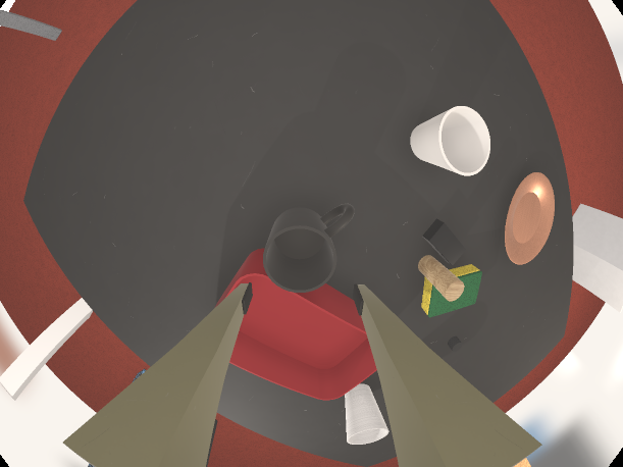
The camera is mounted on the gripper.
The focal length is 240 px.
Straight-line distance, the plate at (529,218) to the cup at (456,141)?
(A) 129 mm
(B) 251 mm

(B) 251 mm

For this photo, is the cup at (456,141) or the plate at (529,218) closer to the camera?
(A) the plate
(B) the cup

(B) the cup

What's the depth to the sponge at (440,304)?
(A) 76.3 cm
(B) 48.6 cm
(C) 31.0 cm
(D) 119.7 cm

(C) 31.0 cm

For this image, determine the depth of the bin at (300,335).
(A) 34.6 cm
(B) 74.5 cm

(A) 34.6 cm

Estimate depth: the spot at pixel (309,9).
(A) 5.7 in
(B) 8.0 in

(B) 8.0 in

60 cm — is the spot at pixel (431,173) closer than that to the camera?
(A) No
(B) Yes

(B) Yes

